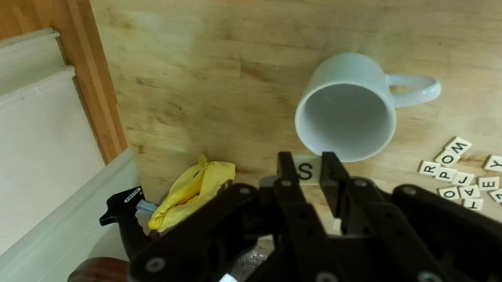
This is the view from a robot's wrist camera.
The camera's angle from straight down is 38°.
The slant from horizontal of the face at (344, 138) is 84°.
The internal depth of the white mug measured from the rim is 0.089 m.
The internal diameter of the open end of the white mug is 0.073 m.
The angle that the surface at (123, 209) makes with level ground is 87°.
